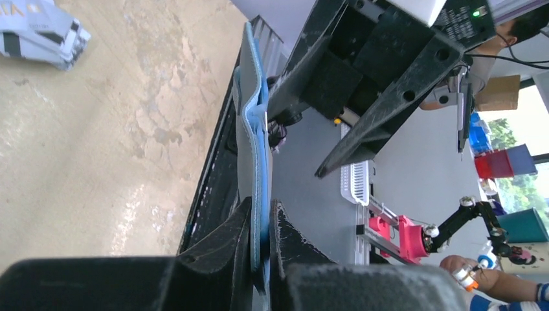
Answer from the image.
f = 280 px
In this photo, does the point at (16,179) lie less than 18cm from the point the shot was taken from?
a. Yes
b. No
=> b. No
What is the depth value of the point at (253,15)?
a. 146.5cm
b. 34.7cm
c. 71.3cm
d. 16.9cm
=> c. 71.3cm
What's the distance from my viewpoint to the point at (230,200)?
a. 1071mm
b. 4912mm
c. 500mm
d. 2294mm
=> c. 500mm
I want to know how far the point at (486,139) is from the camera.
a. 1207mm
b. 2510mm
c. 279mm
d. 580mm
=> b. 2510mm
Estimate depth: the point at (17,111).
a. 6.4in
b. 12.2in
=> b. 12.2in
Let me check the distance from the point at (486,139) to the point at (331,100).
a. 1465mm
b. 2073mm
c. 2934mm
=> c. 2934mm
